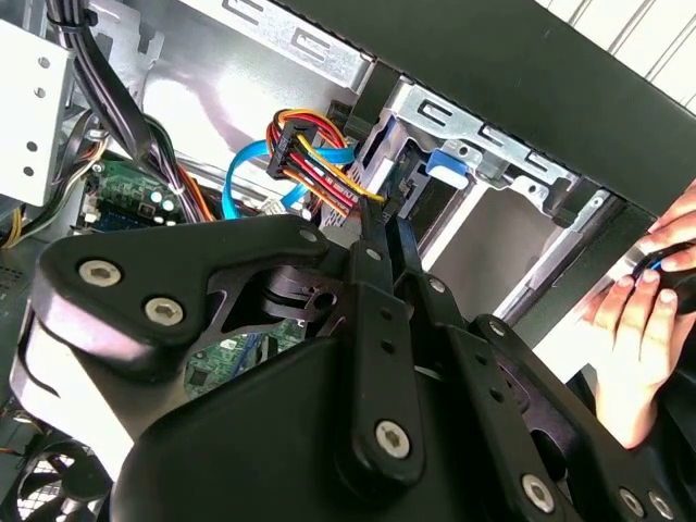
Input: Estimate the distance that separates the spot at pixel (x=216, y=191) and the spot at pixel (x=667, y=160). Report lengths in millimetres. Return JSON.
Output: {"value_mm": 281}
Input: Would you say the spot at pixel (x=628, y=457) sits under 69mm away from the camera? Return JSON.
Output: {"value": false}
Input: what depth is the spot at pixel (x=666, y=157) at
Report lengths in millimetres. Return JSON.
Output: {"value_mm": 157}
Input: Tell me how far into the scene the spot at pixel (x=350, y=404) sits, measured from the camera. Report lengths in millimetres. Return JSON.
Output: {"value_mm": 69}
